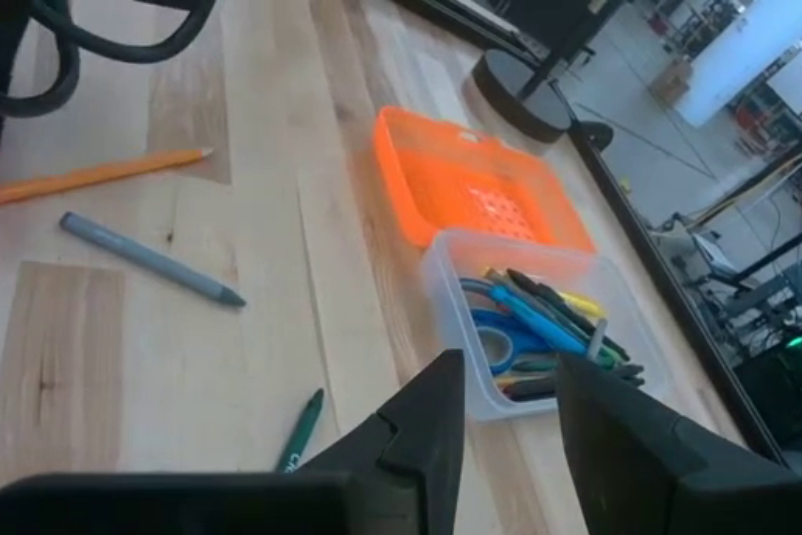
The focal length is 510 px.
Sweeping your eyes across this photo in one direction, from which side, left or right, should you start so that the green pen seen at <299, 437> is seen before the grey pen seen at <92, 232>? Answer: Right.
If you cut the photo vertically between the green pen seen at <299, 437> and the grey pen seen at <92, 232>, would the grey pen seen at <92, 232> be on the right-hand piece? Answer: No.
